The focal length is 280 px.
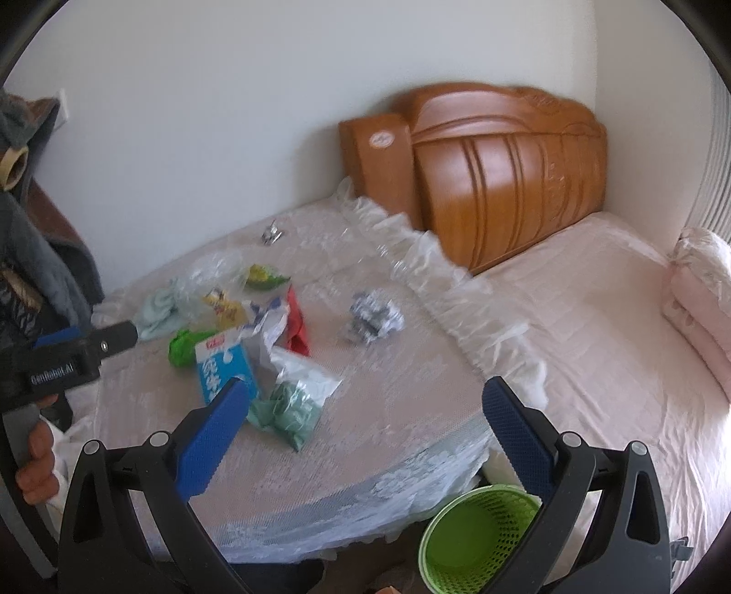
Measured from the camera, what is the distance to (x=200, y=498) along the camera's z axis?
0.698 feet

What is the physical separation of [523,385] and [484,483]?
0.429 metres

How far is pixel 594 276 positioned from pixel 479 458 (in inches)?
34.92

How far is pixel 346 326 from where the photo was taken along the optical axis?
371 mm

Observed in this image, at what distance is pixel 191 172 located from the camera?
0.487 metres

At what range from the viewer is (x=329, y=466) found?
0.244m

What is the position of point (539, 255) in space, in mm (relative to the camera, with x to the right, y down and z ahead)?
(649, -169, 896)

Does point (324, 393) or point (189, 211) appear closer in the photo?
point (324, 393)

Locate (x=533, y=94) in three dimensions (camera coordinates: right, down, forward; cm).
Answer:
(57.2, -69.8, 63.0)

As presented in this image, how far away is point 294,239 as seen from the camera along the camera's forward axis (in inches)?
21.38

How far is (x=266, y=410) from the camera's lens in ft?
0.838

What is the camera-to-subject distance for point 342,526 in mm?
271

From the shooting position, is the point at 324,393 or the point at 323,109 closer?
the point at 324,393

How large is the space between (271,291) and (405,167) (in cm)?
41.0

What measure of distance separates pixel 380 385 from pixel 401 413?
4.1cm

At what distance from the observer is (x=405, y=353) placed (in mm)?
331

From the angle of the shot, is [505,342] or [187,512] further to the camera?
[505,342]

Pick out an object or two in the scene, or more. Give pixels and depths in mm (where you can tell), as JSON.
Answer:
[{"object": "green mesh wastebasket", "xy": [475, 538]}, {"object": "carved wooden headboard", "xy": [502, 182], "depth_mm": 696}, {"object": "pink bed", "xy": [594, 343], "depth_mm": 619}]
